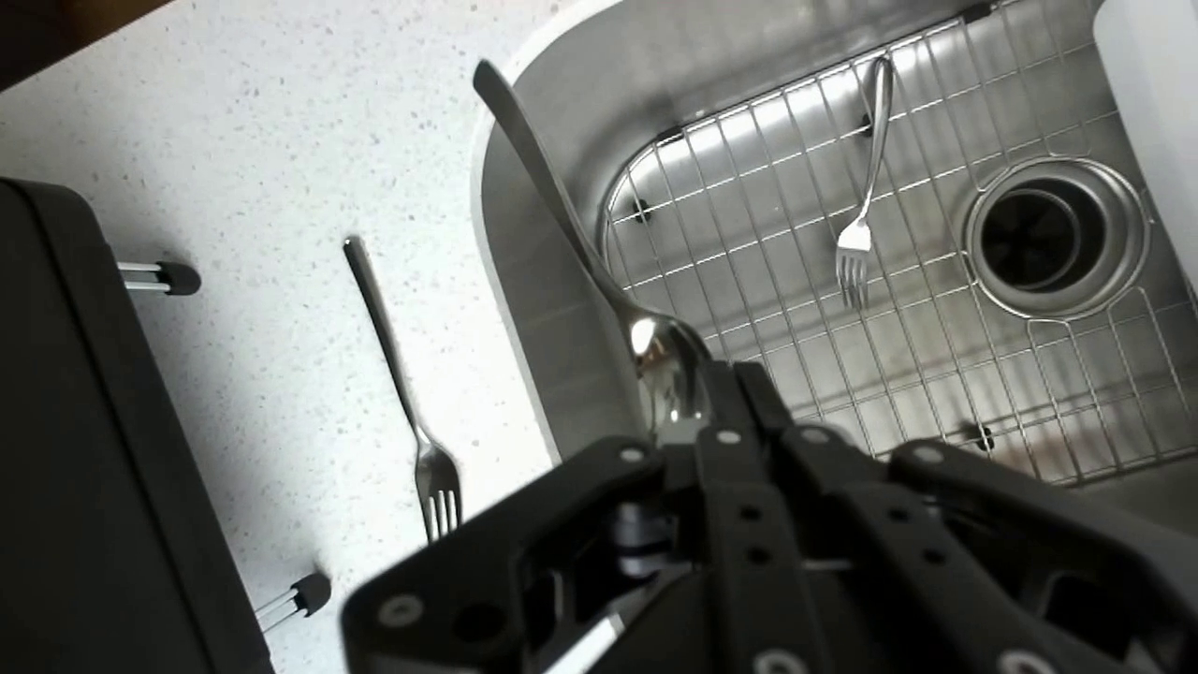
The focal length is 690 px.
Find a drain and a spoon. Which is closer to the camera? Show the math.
Drain: at (1059, 223), depth ≈ 52.0 cm
Spoon: at (667, 347), depth ≈ 18.4 cm
Depths: 18.4 < 52.0
Answer: spoon
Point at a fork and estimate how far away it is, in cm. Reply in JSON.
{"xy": [438, 488], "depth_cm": 37.3}
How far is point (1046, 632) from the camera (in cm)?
7.5
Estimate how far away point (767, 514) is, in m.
0.098
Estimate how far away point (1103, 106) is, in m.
0.494
